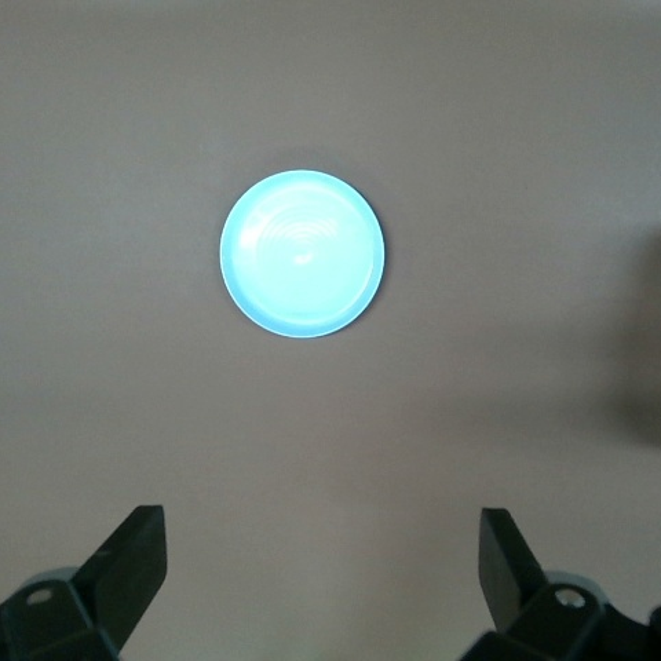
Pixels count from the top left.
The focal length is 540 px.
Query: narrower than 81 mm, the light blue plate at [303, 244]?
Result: No.
